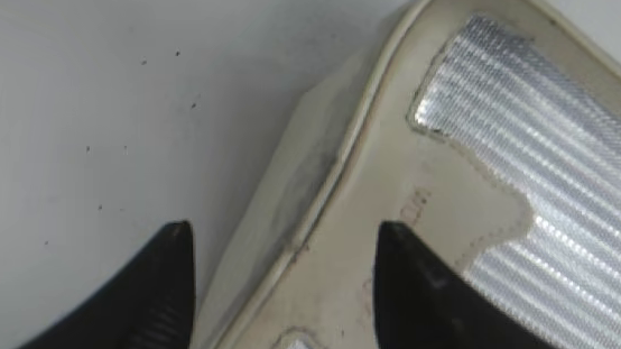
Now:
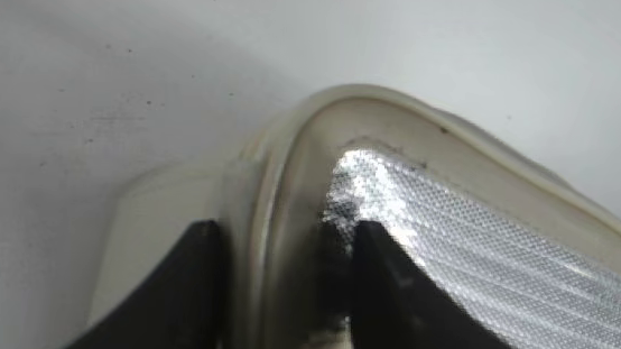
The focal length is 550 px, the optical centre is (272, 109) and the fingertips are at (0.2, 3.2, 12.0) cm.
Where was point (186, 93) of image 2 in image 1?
[356, 28]
